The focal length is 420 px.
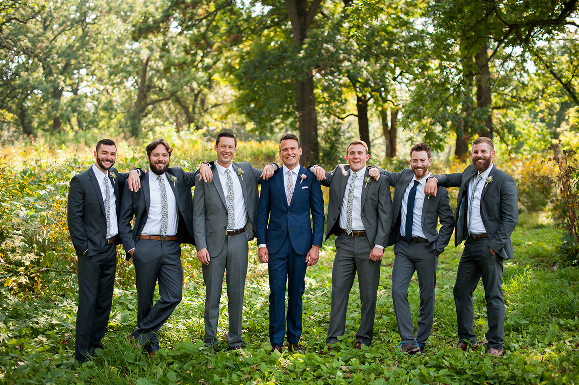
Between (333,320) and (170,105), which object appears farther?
(170,105)

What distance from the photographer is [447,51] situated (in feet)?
30.0

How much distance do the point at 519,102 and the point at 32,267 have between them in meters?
19.9

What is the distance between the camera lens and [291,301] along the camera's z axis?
4.66 metres

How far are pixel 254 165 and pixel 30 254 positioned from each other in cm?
1082

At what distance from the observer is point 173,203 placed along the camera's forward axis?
4613mm

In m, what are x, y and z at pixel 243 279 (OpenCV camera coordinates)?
(-0.52, 0.98, 4.68)

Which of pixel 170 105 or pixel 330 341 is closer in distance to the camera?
pixel 330 341

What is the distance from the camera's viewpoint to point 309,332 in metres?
5.33

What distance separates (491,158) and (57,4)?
36.4 meters

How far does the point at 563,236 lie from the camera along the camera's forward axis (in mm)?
7445

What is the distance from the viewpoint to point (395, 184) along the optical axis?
197 inches

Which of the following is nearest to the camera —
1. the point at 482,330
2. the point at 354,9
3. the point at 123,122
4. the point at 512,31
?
the point at 482,330

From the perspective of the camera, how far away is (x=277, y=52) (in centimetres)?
1611

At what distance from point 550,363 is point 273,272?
2.80 m

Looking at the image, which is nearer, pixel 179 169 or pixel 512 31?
pixel 179 169

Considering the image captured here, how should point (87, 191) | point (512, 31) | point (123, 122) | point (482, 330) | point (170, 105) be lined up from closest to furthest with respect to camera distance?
point (87, 191) < point (482, 330) < point (512, 31) < point (123, 122) < point (170, 105)

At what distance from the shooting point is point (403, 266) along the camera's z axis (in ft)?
15.5

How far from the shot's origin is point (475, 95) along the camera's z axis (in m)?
16.3

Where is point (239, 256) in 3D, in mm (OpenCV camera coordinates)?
(-551, 713, 4617)

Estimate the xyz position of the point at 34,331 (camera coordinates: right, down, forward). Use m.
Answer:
(-2.93, 1.60, 4.79)

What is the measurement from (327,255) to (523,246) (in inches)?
171

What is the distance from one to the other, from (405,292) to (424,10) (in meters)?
8.68
